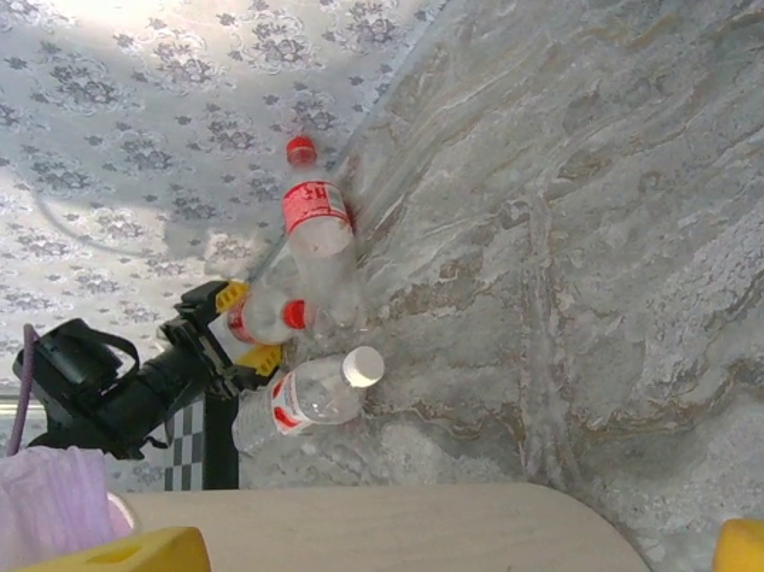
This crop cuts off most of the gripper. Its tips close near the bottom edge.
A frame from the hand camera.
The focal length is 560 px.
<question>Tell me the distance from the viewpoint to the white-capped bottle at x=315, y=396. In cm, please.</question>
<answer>48.5 centimeters</answer>
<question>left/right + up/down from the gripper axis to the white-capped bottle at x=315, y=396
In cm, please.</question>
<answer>left: 12.2 centimeters, down: 17.9 centimeters</answer>
